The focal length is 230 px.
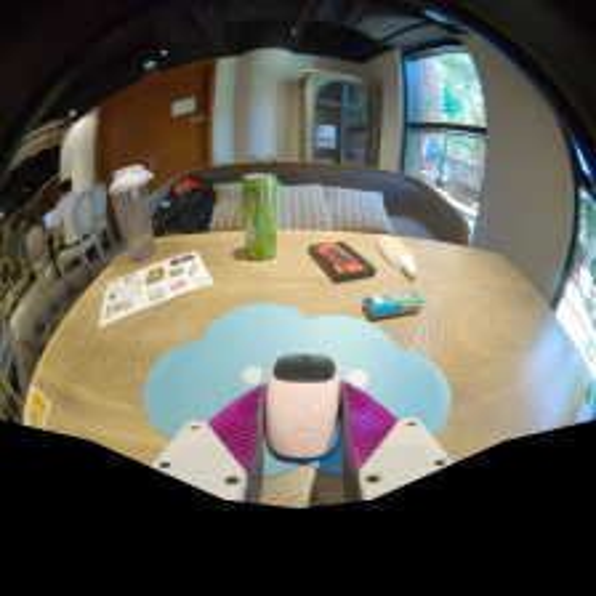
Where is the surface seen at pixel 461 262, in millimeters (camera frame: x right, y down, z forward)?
(396, -86, 457)

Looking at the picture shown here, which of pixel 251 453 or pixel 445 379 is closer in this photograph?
pixel 251 453

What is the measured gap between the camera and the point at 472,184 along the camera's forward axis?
3.739ft

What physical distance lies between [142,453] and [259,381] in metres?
0.14

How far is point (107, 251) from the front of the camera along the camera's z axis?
2394mm

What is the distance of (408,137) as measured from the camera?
64.27 inches

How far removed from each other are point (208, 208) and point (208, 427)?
131.4 centimetres

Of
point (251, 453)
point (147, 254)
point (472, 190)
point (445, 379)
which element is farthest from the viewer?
point (472, 190)

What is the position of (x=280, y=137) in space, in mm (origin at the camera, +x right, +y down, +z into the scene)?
(-207, -1879, 2245)

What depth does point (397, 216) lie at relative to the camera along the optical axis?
129.3cm

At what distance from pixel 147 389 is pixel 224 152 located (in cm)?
286.8

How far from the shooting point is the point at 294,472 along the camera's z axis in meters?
0.14

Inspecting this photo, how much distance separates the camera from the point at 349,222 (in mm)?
1100

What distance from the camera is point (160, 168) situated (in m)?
2.26

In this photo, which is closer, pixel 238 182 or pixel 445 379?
pixel 445 379

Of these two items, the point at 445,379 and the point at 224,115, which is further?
the point at 224,115

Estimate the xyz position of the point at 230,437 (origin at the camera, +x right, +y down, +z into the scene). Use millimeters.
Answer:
(-31, 63, 88)

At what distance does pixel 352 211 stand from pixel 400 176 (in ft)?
1.64

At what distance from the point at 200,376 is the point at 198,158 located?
3.02 m

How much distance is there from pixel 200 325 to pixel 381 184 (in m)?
1.38

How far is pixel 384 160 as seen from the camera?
2.06m

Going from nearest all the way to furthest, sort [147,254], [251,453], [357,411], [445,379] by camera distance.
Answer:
[251,453] → [357,411] → [445,379] → [147,254]

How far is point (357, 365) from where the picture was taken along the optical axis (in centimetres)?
22.9
